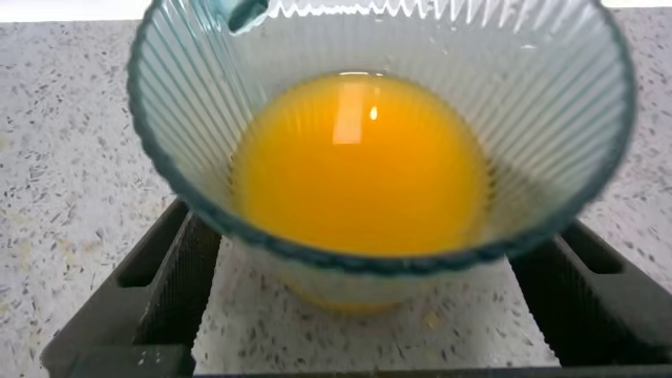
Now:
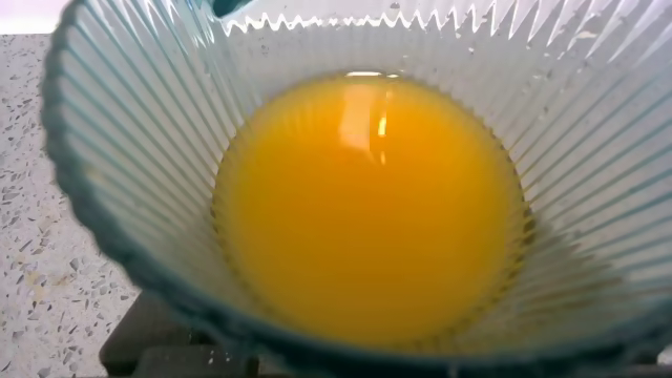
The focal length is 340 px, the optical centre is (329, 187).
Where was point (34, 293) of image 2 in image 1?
[66, 258]
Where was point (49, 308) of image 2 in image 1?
[82, 270]
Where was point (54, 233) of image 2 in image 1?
[79, 207]
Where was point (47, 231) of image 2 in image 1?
[74, 205]
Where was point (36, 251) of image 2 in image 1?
[65, 222]
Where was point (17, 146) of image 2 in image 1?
[38, 129]
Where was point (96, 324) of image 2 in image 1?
hidden
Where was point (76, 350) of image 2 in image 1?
hidden
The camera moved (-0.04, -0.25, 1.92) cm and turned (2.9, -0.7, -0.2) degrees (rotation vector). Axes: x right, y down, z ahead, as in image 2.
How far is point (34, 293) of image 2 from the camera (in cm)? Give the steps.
In image 1: (66, 258)
Lens distortion: small
With the camera's turn undone = (66, 258) rotated by (-2.9, 0.7, 0.2) degrees = (69, 274)
Disparity in x = 69 - 34 = 35 px
Pixels from centre = 69 - 329 = -260 px
Depth = (focal length * move right - pixels from centre * move ahead) / disparity = (340 * (-0.04) - (-260) * 1.92) / 35 = (-13.6 - (-499.2)) / 35 = 485.6 / 35 = 13.9 cm
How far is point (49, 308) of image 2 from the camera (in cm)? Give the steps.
In image 1: (82, 270)
Lens distortion: small
With the camera's turn undone = (82, 270) rotated by (-2.9, 0.7, 0.2) degrees = (85, 287)
Disparity in x = 85 - 49 = 36 px
Pixels from centre = 85 - 329 = -244 px
Depth = (focal length * move right - pixels from centre * move ahead) / disparity = (340 * (-0.04) - (-244) * 1.92) / 36 = (-13.6 - (-468.48)) / 36 = 454.88 / 36 = 12.6 cm
